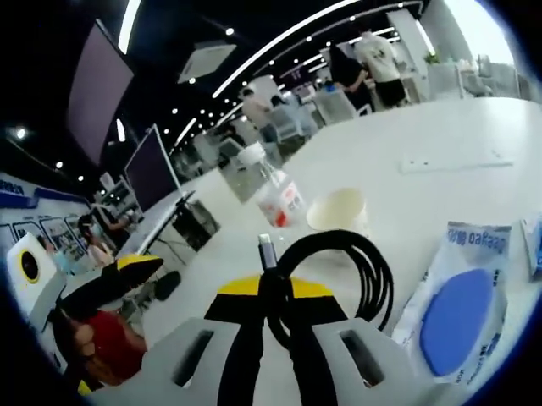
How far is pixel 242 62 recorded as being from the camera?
127.36 inches

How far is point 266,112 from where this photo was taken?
2.966 meters

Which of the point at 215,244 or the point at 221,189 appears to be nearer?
the point at 215,244

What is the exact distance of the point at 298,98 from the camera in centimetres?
253.6

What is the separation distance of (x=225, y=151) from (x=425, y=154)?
2.526 meters

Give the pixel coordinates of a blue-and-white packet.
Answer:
(461, 300)

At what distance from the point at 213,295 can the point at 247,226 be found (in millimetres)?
198

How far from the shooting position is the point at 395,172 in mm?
302

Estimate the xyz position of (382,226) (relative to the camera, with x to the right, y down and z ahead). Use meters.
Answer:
(0.156, 0.039, 0.225)

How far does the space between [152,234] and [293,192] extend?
1.191 ft

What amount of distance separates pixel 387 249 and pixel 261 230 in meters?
0.264

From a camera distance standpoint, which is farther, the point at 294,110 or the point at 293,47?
the point at 293,47

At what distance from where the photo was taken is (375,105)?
189.9 cm

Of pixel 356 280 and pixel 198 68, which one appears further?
pixel 198 68

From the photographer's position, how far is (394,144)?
1.267ft

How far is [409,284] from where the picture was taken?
0.136 m

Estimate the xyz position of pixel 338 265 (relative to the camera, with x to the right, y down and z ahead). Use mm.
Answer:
(85, 87, 217)

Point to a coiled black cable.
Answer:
(360, 270)

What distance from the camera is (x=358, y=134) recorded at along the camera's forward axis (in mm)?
575
